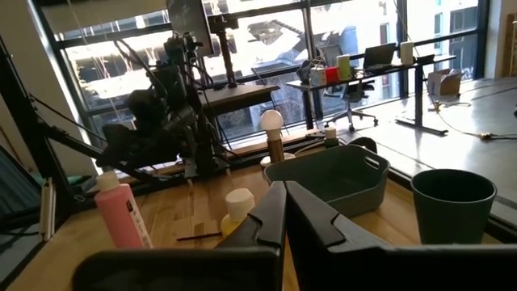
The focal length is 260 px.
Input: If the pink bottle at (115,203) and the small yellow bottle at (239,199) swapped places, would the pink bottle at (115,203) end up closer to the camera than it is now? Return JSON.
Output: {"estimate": "yes"}
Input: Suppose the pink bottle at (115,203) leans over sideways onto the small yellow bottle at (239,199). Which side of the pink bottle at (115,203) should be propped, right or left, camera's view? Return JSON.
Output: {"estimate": "right"}
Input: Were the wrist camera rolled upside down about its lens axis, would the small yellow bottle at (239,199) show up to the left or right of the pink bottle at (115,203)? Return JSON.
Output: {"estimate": "left"}
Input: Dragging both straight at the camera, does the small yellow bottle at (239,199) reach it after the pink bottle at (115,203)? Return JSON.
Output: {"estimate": "no"}
